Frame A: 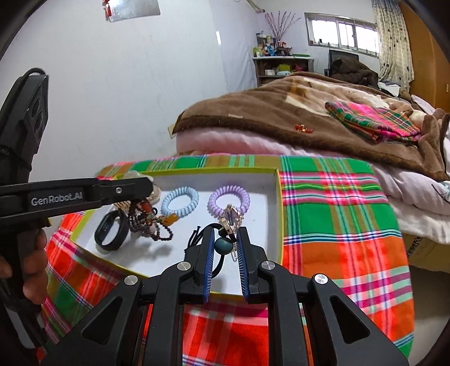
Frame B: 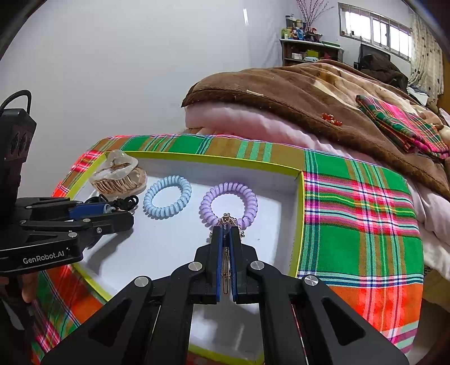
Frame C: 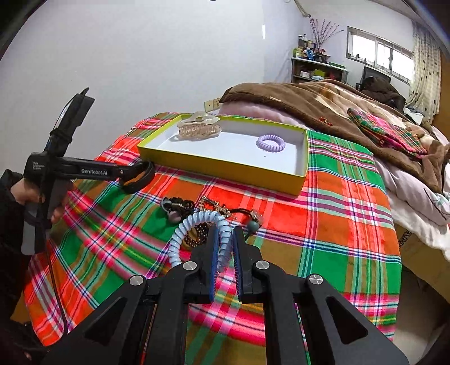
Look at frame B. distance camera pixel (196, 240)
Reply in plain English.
It's about 0.143 metres away.

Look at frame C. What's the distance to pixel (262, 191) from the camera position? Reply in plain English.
About 0.227 metres.

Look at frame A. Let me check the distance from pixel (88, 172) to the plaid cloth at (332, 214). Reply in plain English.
My estimate is 1.058 metres.

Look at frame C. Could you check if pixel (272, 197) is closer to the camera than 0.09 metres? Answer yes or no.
no

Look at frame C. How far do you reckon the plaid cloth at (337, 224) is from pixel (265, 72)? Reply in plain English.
Estimated: 1.850 metres.

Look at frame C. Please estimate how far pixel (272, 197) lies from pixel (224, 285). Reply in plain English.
It comes to 0.125 metres.

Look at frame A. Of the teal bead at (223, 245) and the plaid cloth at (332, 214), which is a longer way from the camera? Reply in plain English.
I think the plaid cloth.

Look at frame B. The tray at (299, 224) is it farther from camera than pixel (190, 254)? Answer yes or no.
no

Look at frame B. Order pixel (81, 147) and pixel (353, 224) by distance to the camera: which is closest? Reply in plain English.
Pixel (353, 224), I think.

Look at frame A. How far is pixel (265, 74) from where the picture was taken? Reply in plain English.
About 1.863 metres.

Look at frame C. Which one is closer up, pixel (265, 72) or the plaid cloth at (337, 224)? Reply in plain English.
The plaid cloth at (337, 224) is in front.

